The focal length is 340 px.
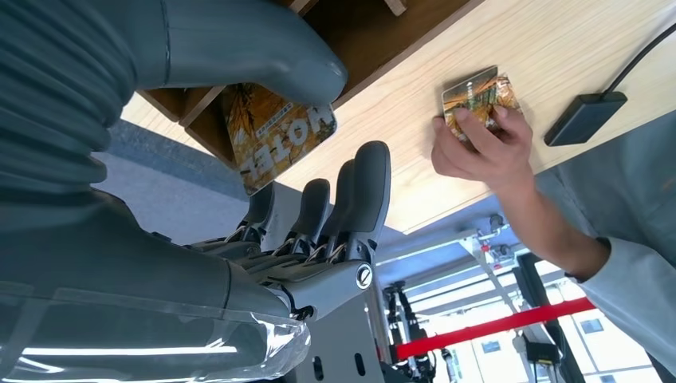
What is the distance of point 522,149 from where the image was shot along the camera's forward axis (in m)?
0.383

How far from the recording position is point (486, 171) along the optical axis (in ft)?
1.250

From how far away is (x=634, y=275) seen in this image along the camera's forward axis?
1.546 ft

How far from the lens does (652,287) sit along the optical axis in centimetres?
46.2

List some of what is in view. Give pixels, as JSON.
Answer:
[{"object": "card", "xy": [274, 136]}]
